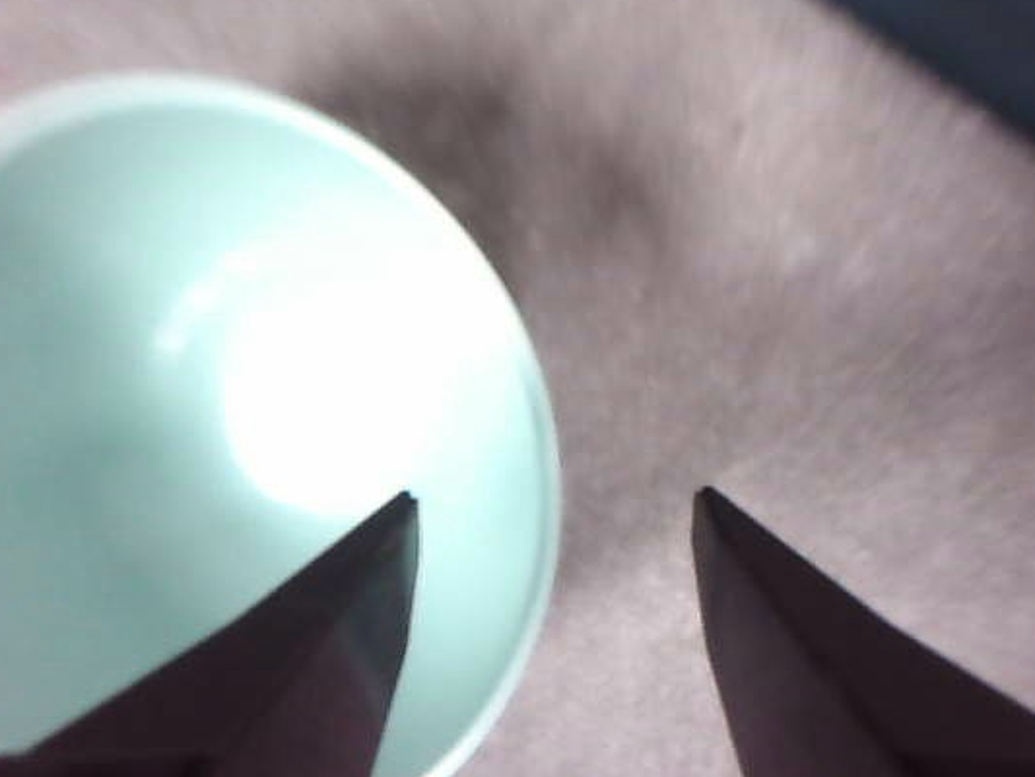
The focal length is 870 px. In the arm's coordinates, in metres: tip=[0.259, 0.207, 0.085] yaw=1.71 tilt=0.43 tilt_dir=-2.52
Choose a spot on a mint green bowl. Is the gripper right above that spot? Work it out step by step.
Mint green bowl: at (210, 333)
Going straight down, the gripper lands at: (611, 458)
Gap right in the picture ≈ -0.081 m
Gap up in the picture ≈ 0.025 m
Picture right, in the arm's axes = (cos(yaw), sin(yaw)) = (cos(1.71), sin(1.71)) = (-0.139, 0.990)
Picture up, in the arm's axes = (-sin(yaw), cos(yaw)) = (-0.990, -0.139)
Move = gap right * picture right + gap up * picture up = -0.081 * (-0.139, 0.990) + 0.025 * (-0.990, -0.139) = (-0.013, -0.084) m
Goal = tip + move = (0.259, 0.207) + (-0.013, -0.084) = (0.246, 0.123) m
Length of the move = sqrt((-0.013)^2 + (-0.084)^2) = 0.085 m
Lined up (within 0.02 m)? 0.085 >= 0.02, so no
